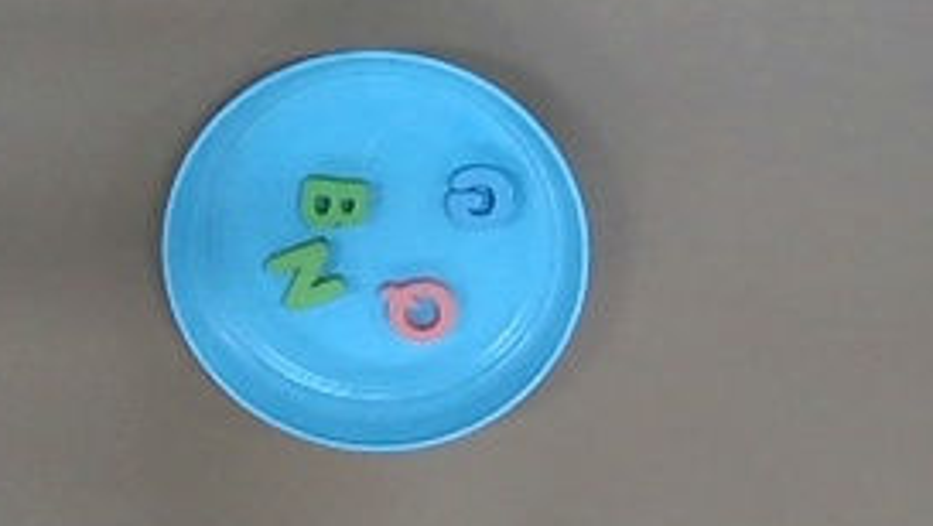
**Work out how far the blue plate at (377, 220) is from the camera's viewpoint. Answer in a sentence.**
The camera sees the blue plate at (377, 220) at a depth of 62.9cm.

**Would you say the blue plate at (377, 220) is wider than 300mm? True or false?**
false

